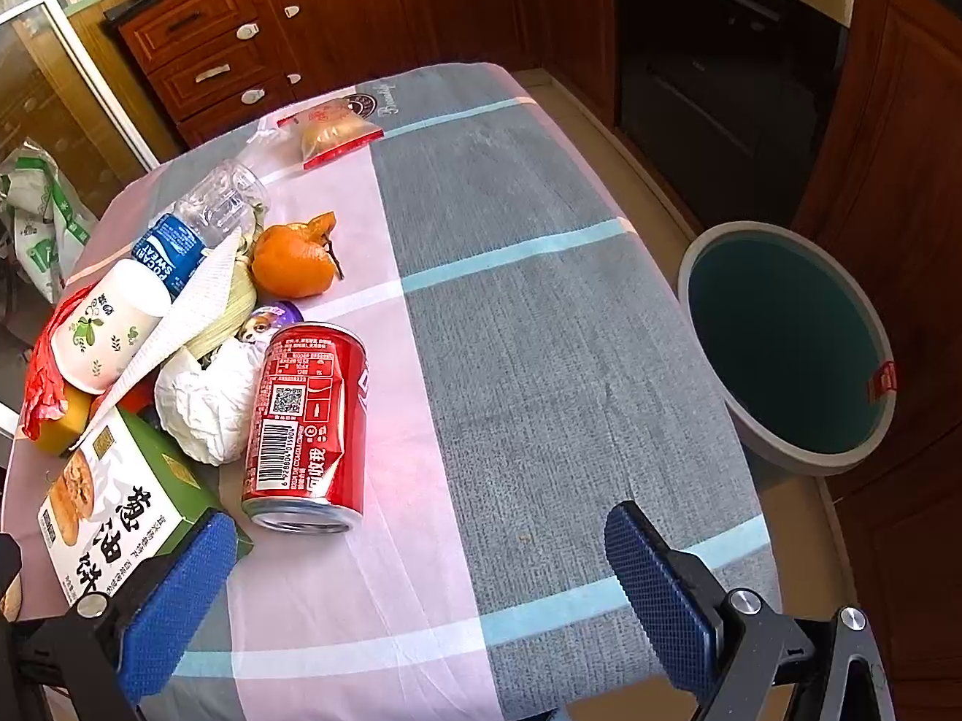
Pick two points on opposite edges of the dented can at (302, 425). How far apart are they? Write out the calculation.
True span ≈ 5.3 cm
Edges: (251, 424), (366, 428)
Span in the image = √((366 - 251)² + (428 - 424)²) = 115 px
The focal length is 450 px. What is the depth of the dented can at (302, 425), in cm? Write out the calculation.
Depth = focal length · true span / span in the image = 450 · 5.3 / 115 = 20.7 cm
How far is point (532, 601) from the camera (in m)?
0.18
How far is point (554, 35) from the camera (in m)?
1.00
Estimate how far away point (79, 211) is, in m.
0.89
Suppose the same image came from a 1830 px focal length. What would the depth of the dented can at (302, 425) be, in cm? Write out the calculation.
Depth = focal length · true span / span in the image = 1830 · 5.3 / 115 = 84.3 cm
